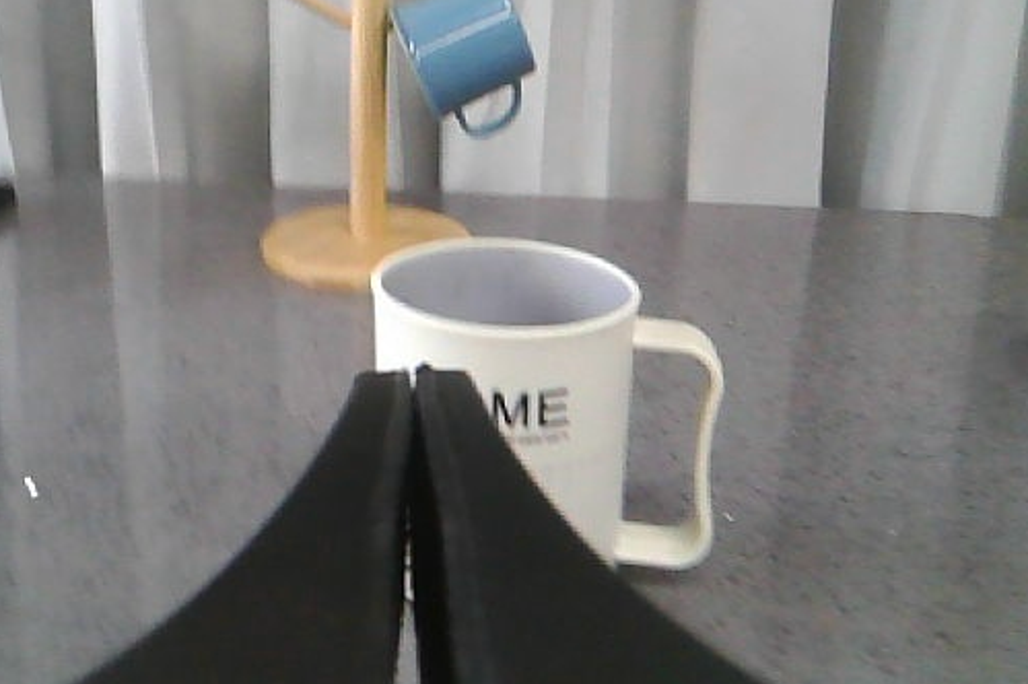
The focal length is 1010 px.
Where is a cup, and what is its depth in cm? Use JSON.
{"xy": [561, 392], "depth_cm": 28.5}
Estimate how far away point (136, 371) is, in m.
0.471
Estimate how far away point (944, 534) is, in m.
0.359
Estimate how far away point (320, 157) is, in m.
0.787
